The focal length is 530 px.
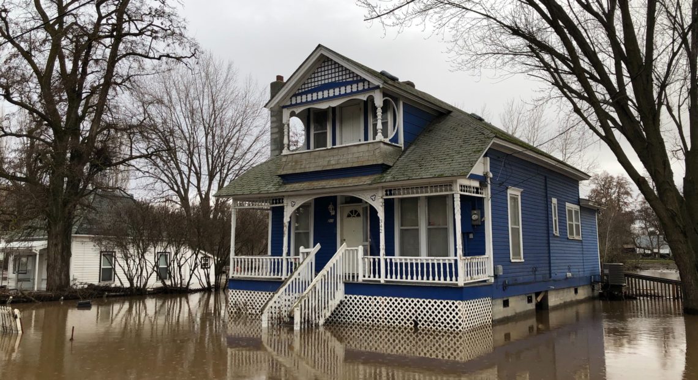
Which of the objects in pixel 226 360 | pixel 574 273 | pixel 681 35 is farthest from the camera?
pixel 574 273

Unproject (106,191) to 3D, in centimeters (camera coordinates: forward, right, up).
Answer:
(2280, -1042, -7)

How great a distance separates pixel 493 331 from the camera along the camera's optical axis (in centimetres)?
1251

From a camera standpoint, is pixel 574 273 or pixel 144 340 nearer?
pixel 144 340

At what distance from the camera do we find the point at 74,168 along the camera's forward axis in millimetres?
21094

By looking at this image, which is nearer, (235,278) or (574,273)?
(235,278)

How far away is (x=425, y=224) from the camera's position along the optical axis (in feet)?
48.2

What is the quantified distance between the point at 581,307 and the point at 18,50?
76.8 ft

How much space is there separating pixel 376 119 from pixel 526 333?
23.2ft

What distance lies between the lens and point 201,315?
1609 centimetres

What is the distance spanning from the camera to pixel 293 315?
13203 mm

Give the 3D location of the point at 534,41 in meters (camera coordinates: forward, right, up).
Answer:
(15.05, 5.26, 4.20)

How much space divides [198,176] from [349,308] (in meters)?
20.7

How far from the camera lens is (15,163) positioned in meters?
20.9

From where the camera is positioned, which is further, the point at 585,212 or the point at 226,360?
the point at 585,212

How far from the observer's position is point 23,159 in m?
21.0

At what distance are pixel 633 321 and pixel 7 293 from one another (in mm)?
21821

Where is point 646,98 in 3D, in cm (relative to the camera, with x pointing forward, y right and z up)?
(1523, 854, 261)

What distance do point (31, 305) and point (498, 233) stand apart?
16645 mm

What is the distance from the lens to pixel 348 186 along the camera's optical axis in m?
14.3

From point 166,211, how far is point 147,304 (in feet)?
21.1

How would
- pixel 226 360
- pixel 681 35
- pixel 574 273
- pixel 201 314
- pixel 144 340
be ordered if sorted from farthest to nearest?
1. pixel 574 273
2. pixel 201 314
3. pixel 681 35
4. pixel 144 340
5. pixel 226 360

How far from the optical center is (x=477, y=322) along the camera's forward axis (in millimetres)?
13000
